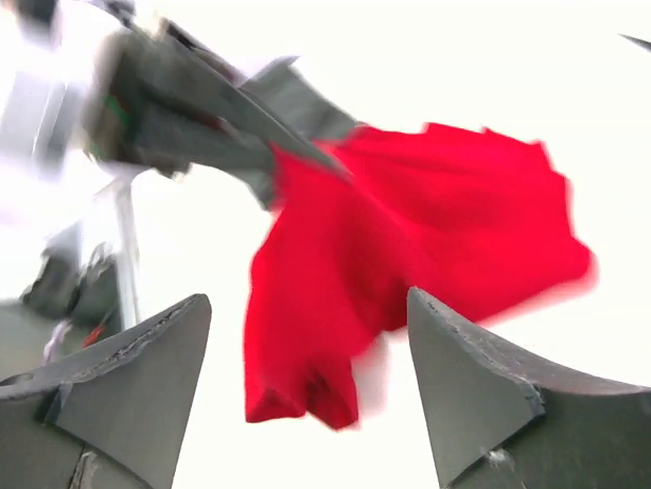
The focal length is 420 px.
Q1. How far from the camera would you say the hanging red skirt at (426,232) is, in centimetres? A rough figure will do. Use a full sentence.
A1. The hanging red skirt at (426,232) has a depth from the camera of 44 cm.

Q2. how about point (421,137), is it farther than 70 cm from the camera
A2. no

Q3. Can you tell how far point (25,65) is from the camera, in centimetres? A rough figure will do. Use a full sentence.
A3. The distance between the lens and point (25,65) is 13 cm.

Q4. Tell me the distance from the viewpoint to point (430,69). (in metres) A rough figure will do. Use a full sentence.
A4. From where the picture was taken, point (430,69) is about 0.60 m away.

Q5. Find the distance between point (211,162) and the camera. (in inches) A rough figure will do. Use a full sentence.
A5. From where the picture was taken, point (211,162) is about 8 in away.

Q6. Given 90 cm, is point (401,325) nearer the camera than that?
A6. yes

